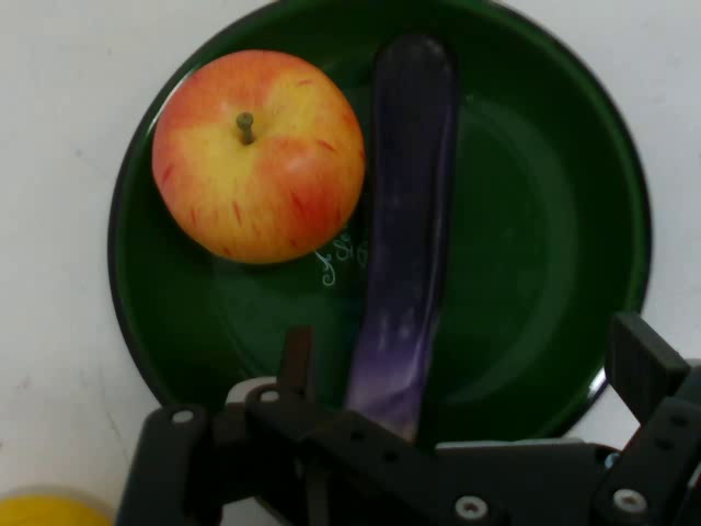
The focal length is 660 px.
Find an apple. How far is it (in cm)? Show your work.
Pixel: (259, 159)
Edges: (211, 62), (306, 252)
Apparent size = √((306 - 211)² + (252 - 62)²) = 212 px
Physical size ≈ 8.2 cm
Distance = focal length × physical size / apparent size = 660 × 8.2 / 212 = 25.5 cm
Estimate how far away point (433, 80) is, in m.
0.279
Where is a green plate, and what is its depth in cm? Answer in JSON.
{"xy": [551, 235], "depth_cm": 28.6}
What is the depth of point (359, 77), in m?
0.312
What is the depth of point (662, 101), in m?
0.298
